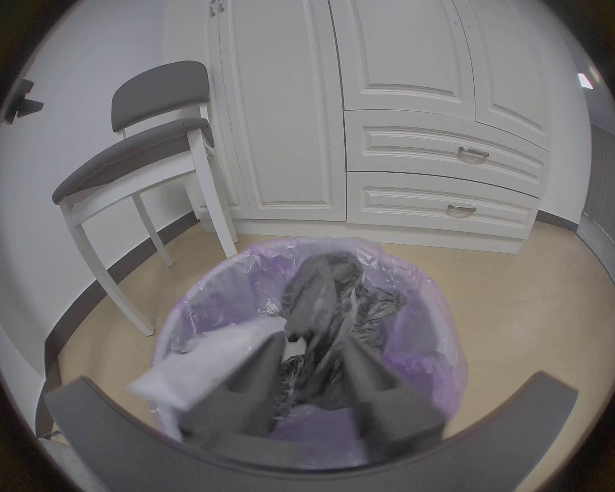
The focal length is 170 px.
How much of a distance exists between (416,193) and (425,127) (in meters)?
0.20

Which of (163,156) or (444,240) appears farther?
(444,240)

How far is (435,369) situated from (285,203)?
62.5 centimetres

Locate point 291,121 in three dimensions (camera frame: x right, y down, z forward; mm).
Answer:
(-51, -391, 446)

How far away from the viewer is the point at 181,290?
0.49 m

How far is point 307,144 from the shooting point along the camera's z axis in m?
0.48

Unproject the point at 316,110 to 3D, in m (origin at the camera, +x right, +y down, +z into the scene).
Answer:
(0.029, -0.403, 0.408)

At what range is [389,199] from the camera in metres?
0.50

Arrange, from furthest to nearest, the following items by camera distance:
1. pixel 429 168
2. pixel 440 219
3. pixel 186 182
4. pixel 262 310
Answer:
pixel 186 182 → pixel 440 219 → pixel 429 168 → pixel 262 310

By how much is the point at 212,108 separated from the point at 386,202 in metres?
0.73

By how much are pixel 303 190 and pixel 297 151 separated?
0.441 feet

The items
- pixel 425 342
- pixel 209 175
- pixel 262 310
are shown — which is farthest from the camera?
pixel 209 175

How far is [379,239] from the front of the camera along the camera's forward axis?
59.5 centimetres

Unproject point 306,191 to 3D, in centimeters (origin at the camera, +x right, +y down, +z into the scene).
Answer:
(-0.2, -19.6, 56.9)

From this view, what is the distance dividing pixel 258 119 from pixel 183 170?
370mm

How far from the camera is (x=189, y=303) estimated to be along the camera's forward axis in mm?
136

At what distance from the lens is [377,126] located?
38.6 centimetres

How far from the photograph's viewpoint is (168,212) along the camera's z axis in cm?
81.4

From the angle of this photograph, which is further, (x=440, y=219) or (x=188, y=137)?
(x=440, y=219)

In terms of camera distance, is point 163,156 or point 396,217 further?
point 396,217

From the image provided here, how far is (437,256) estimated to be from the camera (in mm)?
497

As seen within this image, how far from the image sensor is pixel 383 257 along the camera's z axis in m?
0.14

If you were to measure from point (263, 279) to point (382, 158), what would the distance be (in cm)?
47.4
